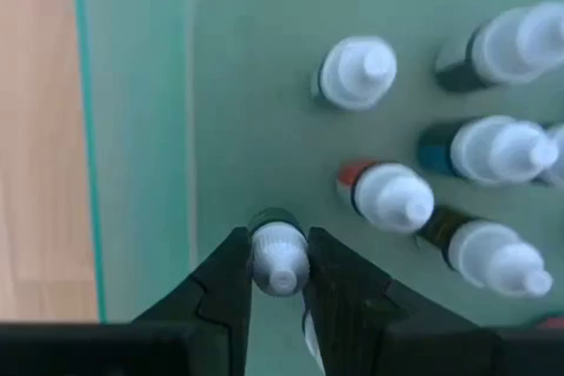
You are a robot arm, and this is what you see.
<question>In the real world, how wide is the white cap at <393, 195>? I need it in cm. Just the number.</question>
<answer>1.9</answer>
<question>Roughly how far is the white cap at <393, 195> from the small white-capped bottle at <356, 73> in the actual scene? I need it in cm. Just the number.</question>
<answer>3.1</answer>
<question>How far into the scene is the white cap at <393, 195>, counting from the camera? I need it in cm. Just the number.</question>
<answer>9.6</answer>
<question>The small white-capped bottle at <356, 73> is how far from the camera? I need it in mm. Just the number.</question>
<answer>93</answer>
